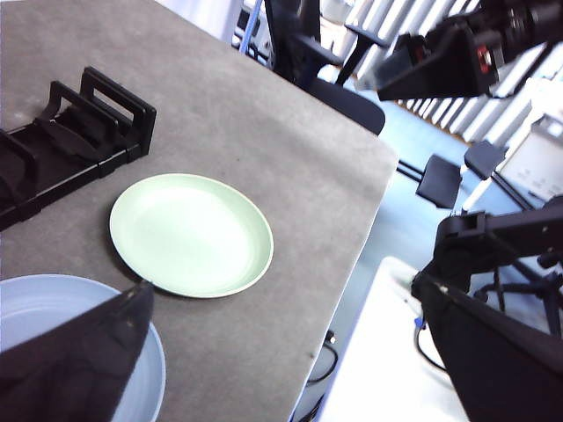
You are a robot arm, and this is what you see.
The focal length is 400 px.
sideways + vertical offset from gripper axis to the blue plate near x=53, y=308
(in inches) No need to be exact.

9 inches left, 6 inches down

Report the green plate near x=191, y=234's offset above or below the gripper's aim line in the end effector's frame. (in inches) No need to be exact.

5 inches down

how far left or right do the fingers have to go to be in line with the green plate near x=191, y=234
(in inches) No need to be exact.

5 inches left

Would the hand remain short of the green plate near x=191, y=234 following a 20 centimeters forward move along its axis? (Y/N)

Y

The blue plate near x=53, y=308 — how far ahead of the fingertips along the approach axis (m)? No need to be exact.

About 0.21 meters

